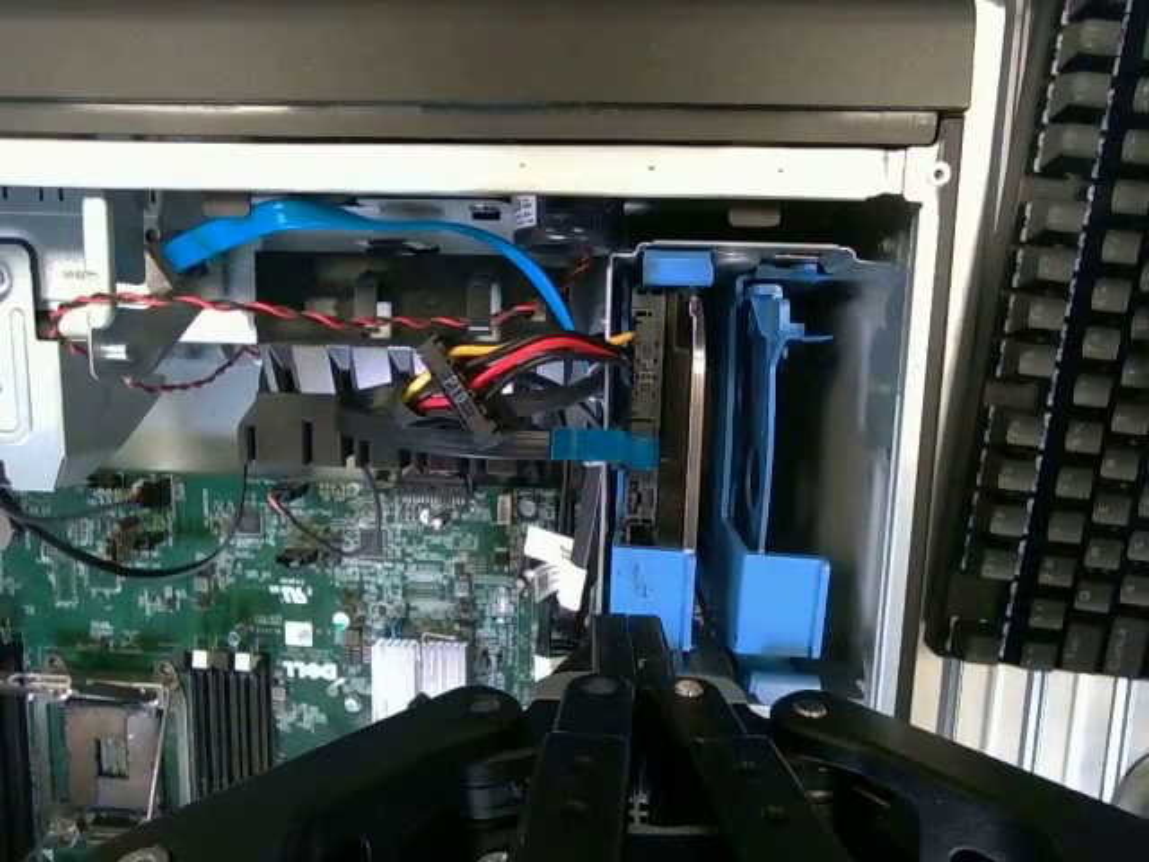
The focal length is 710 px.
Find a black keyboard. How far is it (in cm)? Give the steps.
Position in the image: (1038, 588)
Edge pixels: (1037, 51), (1037, 668)
Span in the image = 668 − 51 = 617 px
Real span ≈ 26.4 cm
Distance from the camera = focal length × real span / span in the image = 710 × 26.4 / 617 = 30.4 cm
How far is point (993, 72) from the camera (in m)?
0.31
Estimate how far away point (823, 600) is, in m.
0.18
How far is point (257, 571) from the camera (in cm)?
33.5
